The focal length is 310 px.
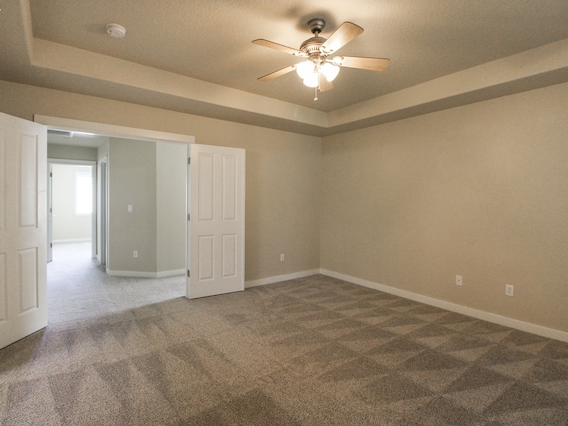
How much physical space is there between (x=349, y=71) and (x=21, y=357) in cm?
412

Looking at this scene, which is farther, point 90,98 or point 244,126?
point 244,126

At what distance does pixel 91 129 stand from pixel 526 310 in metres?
5.13

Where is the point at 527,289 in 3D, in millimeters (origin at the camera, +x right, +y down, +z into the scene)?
(2561, 806, 3321)

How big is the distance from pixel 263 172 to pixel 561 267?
378 cm

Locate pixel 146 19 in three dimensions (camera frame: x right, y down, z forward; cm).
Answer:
(-109, -153, 240)

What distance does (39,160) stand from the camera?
3063 mm

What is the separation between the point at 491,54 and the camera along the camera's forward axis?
299 cm

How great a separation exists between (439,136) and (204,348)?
147 inches

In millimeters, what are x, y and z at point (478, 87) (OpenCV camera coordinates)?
(2003, -1295, 3238)

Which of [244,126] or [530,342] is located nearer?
[530,342]

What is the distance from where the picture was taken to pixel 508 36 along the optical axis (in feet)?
8.75

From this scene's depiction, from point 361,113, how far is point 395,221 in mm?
1635

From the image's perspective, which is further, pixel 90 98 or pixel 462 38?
pixel 90 98

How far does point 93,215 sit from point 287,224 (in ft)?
16.3

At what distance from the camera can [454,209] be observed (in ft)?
12.8

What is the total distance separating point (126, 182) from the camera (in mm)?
5525

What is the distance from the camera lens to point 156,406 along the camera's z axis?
197cm

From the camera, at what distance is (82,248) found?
8.55m

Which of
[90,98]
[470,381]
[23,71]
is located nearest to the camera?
[470,381]

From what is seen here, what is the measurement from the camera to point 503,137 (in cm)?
346

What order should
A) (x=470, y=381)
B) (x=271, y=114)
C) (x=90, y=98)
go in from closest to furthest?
(x=470, y=381) → (x=90, y=98) → (x=271, y=114)

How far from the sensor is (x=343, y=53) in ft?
9.88
